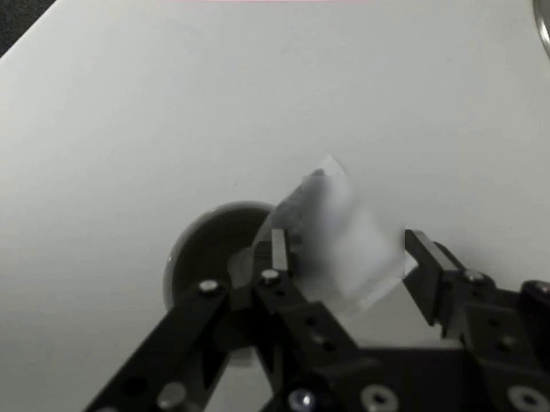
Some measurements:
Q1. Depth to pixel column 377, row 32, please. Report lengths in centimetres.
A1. 33.7 cm

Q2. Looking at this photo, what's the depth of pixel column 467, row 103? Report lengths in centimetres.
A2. 34.7 cm

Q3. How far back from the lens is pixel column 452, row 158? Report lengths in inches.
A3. 13.2 in

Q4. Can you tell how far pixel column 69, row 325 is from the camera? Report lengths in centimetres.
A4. 25.7 cm

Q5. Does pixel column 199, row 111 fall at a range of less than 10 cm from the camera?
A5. nope

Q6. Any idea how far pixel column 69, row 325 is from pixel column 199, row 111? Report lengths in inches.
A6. 6.4 in

